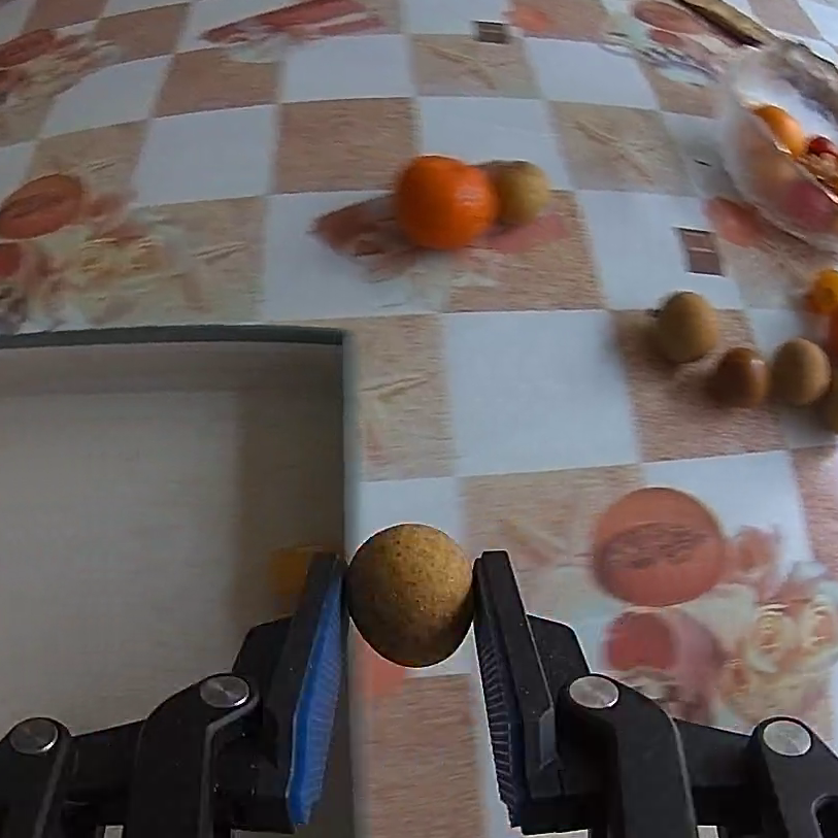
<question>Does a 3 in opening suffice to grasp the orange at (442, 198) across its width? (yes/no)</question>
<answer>yes</answer>
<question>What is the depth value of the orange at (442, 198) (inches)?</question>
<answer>~8.6 in</answer>
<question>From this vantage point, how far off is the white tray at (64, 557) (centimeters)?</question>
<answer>~18.5 cm</answer>
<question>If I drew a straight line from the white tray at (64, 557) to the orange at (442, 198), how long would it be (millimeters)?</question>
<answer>~181 mm</answer>
